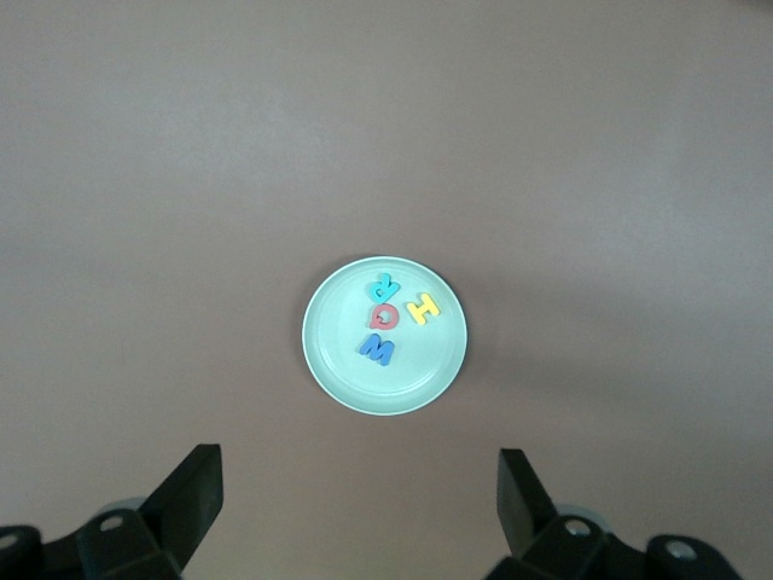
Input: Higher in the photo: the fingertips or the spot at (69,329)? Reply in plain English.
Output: The spot at (69,329) is higher in the photo.
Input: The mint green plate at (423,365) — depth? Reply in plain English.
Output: Roughly 59.5 centimeters from the viewpoint.
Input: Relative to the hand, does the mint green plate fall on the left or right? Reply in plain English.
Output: That's right.
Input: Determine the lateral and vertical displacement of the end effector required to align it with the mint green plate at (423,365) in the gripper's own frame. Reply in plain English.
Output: It's 5.1 centimeters right and 6.5 centimeters down.
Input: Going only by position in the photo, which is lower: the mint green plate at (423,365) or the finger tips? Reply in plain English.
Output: In the photo, the finger tips appear lower than the mint green plate at (423,365).
